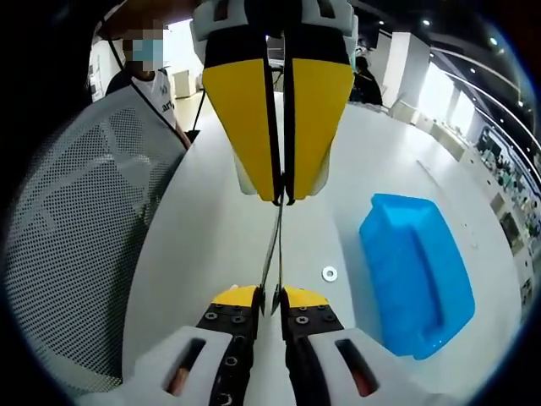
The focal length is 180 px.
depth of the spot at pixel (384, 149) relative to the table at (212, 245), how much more 20.5 centimetres
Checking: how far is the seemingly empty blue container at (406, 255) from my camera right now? 17.3 centimetres
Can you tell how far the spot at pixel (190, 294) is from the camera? 13.3 centimetres
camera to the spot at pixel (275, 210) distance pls 20.8 centimetres
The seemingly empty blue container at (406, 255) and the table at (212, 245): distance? 22.9 centimetres
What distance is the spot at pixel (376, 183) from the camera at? 26.8 centimetres
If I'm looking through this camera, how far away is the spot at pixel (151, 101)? 19.6 centimetres
